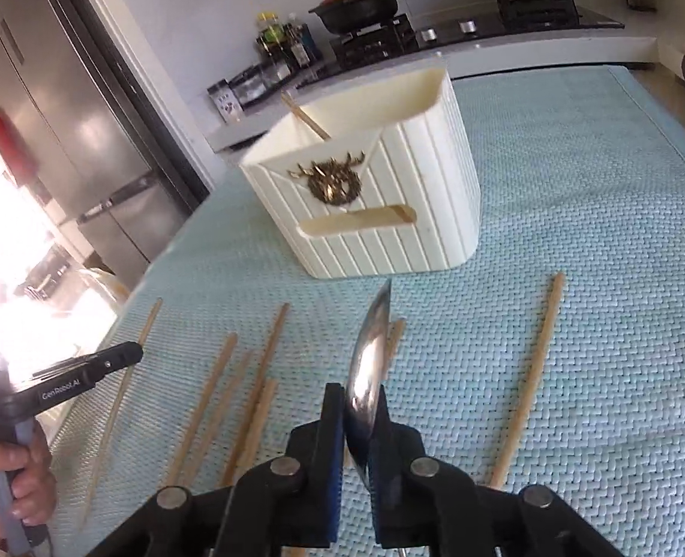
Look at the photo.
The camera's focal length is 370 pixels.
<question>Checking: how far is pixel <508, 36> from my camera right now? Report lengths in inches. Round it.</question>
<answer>Roughly 21 inches.</answer>
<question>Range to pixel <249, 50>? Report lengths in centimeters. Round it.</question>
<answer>It's roughly 99 centimeters from the lens.</answer>
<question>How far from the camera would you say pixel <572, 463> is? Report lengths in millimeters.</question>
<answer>The depth is 142 millimeters.</answer>
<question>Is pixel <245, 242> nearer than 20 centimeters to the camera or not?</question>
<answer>no</answer>
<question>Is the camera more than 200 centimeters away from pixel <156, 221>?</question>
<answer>no</answer>
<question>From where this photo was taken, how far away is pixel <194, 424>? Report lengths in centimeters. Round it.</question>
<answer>27 centimeters, roughly.</answer>
